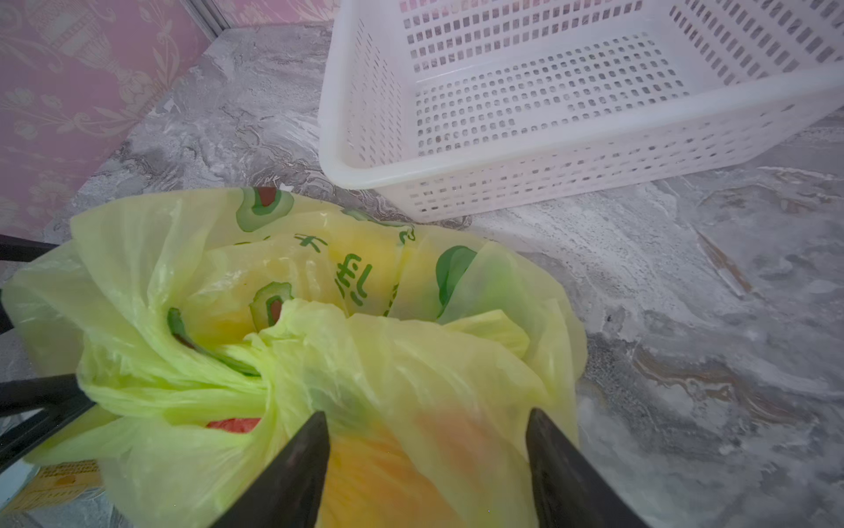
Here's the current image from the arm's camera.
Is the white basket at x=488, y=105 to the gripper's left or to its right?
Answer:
Right
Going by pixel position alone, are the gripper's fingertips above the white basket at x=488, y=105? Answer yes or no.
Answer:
No
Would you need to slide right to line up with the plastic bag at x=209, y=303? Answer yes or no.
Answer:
No
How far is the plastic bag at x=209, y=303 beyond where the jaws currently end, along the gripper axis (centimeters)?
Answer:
6.0 centimeters
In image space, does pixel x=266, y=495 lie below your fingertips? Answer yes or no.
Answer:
Yes
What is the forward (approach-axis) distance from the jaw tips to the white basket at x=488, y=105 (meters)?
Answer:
0.298 meters
